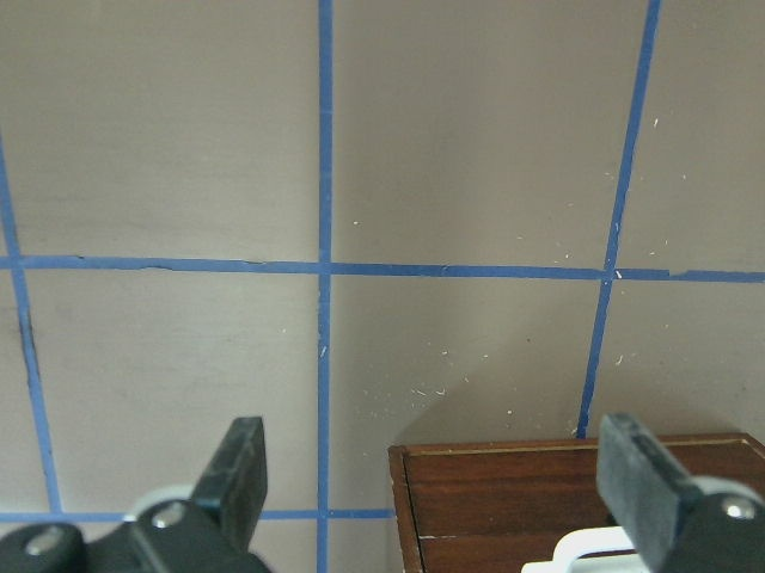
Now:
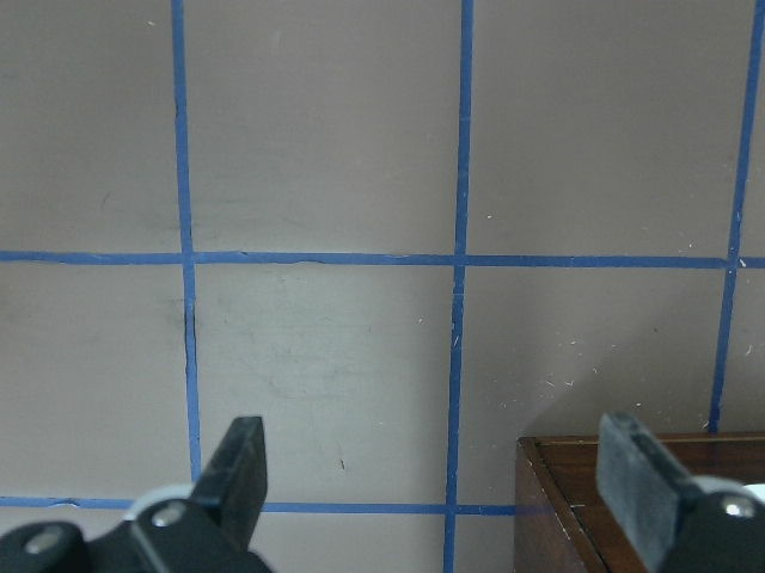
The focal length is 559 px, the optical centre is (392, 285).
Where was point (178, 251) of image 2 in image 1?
[4, 254]
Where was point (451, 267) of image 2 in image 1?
[315, 276]
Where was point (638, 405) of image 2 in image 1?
[510, 412]
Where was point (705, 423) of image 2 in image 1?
[574, 429]
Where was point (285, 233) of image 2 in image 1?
[127, 237]
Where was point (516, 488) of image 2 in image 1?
[387, 495]
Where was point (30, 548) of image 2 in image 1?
on the gripper
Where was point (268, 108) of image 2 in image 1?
[97, 94]
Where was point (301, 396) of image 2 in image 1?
[158, 408]
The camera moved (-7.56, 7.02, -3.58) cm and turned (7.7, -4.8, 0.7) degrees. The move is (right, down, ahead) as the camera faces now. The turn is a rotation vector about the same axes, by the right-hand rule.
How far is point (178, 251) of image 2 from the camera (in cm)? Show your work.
In image 1: (4, 254)
Lens distortion: small
With the camera's turn undone = (4, 254) rotated by (-7.7, 4.8, -0.7) degrees = (69, 333)
Parallax in x = 69 - 178 = -109 px
Pixels from centre = 69 - 392 = -323 px
Depth = (focal length × move right - pixels from centre × move ahead) / parallax = (559 × (-7.56) - (-323) × (-3.58)) / (-109) = (-4226.04 - 1156.34) / (-109) = -5382.38 / (-109) = 49.4 cm
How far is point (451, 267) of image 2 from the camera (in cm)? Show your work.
In image 1: (315, 276)
Lens distortion: small
With the camera's turn undone = (315, 276) rotated by (-7.7, 4.8, -0.7) degrees = (362, 352)
Parallax in x = 362 - 451 = -89 px
Pixels from centre = 362 - 392 = -30 px
Depth = (focal length × move right - pixels from centre × move ahead) / parallax = (559 × (-7.56) - (-30) × (-3.58)) / (-89) = (-4226.04 - 107.4) / (-89) = -4333.44 / (-89) = 48.7 cm
